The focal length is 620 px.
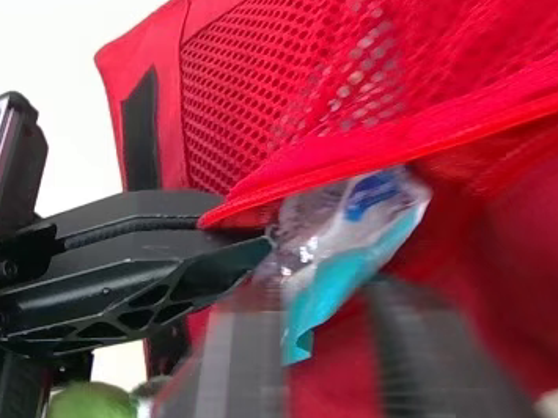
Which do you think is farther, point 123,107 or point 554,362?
point 123,107

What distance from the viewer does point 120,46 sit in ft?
0.773

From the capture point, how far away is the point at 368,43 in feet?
0.482

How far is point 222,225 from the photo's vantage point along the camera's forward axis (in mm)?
131

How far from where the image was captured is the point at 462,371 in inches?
2.68

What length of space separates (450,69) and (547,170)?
0.031 m

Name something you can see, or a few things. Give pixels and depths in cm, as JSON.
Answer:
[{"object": "blue packet", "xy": [357, 223], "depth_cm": 12.2}]

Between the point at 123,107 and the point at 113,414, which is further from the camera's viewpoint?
the point at 123,107

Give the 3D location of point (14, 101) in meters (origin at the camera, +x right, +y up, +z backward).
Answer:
(-0.075, 0.031, -0.174)

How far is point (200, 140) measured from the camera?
7.07 inches

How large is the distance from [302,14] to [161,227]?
0.228ft

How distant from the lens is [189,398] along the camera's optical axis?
0.063 meters

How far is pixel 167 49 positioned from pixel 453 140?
0.431ft

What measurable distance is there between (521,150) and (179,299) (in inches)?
3.03

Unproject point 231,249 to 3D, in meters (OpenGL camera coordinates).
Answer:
(-0.010, -0.008, -0.128)

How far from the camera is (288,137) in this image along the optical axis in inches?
6.03

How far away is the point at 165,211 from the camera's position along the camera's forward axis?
138mm

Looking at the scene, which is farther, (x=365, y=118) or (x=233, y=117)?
(x=233, y=117)
